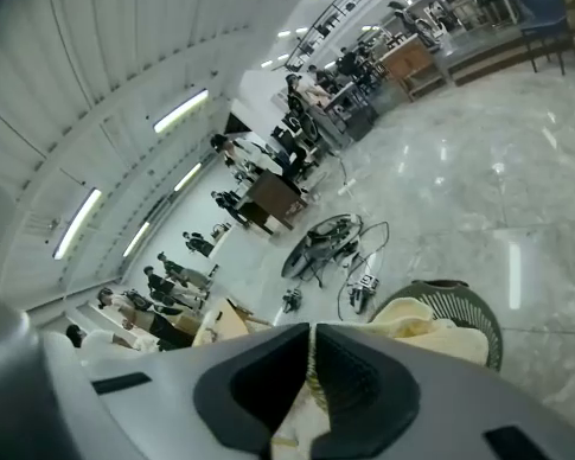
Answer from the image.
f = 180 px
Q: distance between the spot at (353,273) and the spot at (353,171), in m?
1.42 meters

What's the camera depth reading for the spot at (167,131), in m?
3.23 meters

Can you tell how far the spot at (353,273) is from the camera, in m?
1.02 meters

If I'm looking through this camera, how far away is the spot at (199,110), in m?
3.61 meters

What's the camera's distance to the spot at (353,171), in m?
1.99 meters

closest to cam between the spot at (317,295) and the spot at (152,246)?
the spot at (317,295)

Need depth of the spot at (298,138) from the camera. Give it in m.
3.77 meters

